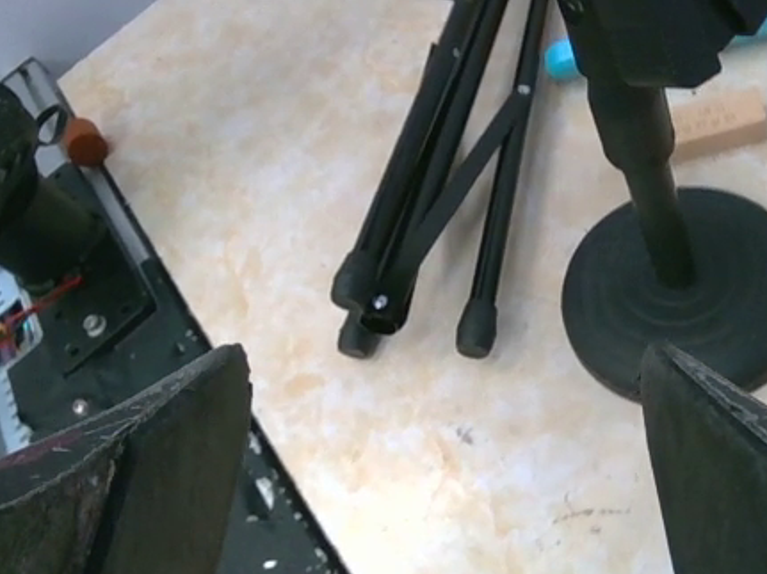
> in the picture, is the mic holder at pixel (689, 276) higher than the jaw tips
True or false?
True.
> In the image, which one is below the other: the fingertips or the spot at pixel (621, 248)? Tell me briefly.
The fingertips appear below the spot at pixel (621, 248) in the image.
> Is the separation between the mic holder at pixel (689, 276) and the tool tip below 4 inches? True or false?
false
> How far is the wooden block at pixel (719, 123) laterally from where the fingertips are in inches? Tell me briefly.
For the wooden block at pixel (719, 123): 5.1 inches right.
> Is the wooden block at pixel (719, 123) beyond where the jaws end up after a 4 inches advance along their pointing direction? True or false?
true
